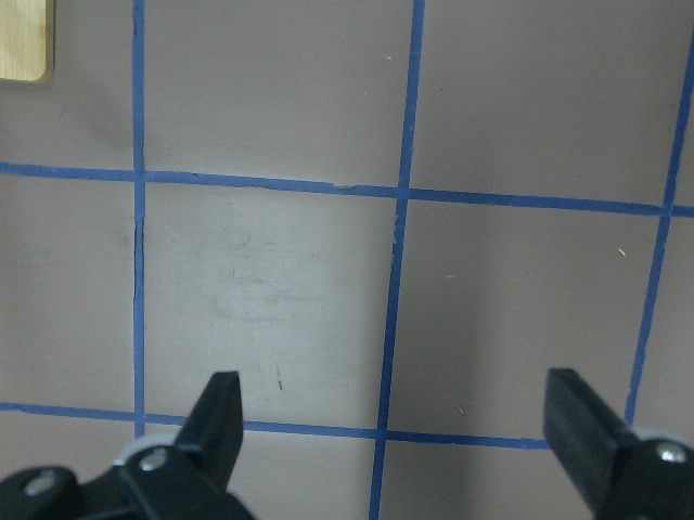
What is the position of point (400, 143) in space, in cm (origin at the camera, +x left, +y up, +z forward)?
(-4.0, 10.2, 44.9)

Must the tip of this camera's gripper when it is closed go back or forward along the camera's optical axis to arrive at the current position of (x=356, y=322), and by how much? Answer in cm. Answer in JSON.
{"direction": "forward", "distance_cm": 32.0}

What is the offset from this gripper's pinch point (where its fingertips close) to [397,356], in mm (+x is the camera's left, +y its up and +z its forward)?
(-28, -56, 326)

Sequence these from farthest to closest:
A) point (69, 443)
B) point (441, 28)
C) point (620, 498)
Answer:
1. point (69, 443)
2. point (441, 28)
3. point (620, 498)

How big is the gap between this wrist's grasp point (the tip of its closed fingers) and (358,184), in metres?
0.315

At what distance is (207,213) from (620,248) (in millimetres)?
379

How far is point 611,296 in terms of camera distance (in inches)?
18.56

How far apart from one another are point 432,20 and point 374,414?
364 mm

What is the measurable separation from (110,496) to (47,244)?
44.8 centimetres

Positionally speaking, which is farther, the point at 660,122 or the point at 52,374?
the point at 52,374

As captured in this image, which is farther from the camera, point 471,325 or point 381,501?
point 381,501

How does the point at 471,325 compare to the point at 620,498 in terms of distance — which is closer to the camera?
the point at 620,498

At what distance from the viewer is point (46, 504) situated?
0.087 m

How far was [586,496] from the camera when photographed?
117 mm

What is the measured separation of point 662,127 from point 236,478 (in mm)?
519

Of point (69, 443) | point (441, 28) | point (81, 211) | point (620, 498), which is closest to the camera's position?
point (620, 498)

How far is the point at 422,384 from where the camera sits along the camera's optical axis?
0.490m

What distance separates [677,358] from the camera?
482 mm

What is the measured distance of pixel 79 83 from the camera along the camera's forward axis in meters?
0.443

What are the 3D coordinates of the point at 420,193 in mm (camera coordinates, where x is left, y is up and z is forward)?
(-58, 59, 457)

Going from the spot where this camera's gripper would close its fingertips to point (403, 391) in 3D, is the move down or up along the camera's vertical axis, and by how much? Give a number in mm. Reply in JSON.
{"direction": "down", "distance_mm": 91}

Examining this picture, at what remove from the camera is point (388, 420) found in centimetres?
49.7

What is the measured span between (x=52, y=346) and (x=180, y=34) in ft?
1.038

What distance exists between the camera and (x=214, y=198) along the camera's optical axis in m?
0.460

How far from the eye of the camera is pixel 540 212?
458mm

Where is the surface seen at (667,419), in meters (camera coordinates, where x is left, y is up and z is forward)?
(-0.304, -0.158, 0.493)

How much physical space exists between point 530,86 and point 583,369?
269mm
